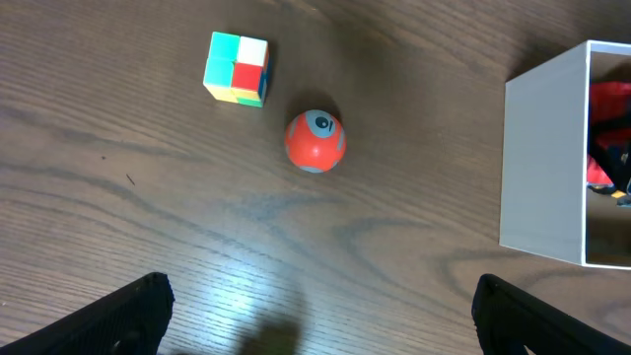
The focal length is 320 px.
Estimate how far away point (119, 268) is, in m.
0.316
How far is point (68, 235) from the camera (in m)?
0.312
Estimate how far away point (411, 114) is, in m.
0.350
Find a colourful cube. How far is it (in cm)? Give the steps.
Pixel: (238, 64)
Opposite edges: (231, 102), (243, 36)
Size in pixels = √((243 - 231)² + (102 - 36)²) = 67 px
Actual size ≈ 6.3 cm
Depth = focal length · actual size / size in pixels = 320 · 6.3 / 67 = 30.1 cm
